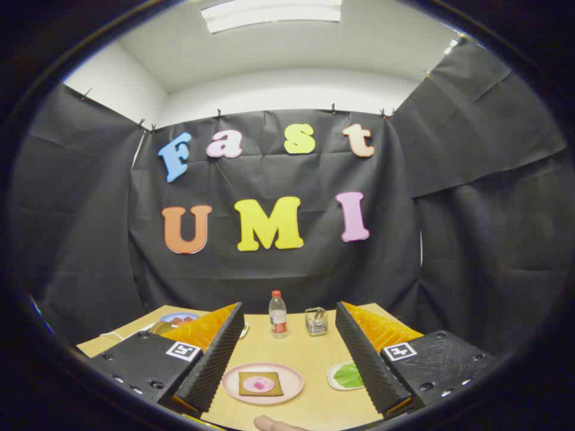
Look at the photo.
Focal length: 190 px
### Tell me the distance between the small metal toaster rack at (316, 321) and the wooden table at (297, 354). Reply in plain English.
Roughly 167 millimetres.

### Which one is deeper in the image, point (256, 87) or the wooden table at (297, 354)? Reply in plain English.
Point (256, 87) lies farther out.

### Need to know how much deeper point (275, 231) is than the small metal toaster rack at (316, 321). Reply in plain English.
My estimate is 445 millimetres.

### Give the depth of point (235, 236) relative to the camera. Reply in plain English.
1031 millimetres or so.

### What is the distance between point (235, 236) and point (339, 198), measured point to point? Reply in plain English.
About 629 millimetres.

